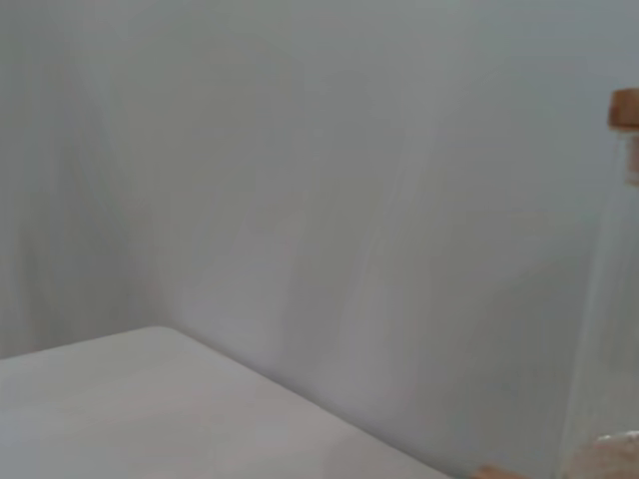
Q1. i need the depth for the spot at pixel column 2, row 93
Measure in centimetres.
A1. 99.1 centimetres.

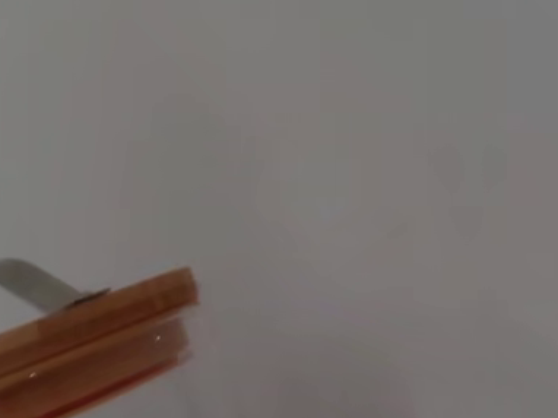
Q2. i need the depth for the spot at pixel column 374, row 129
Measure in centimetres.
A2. 43.3 centimetres.

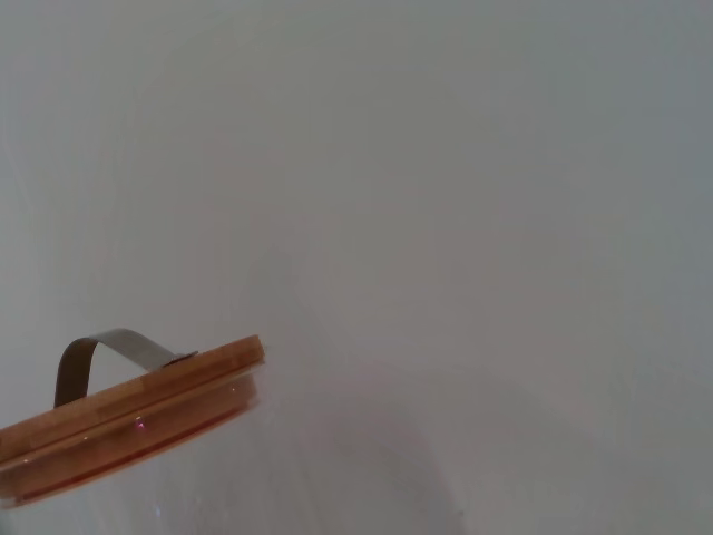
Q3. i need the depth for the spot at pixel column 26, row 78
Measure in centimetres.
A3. 51.9 centimetres.

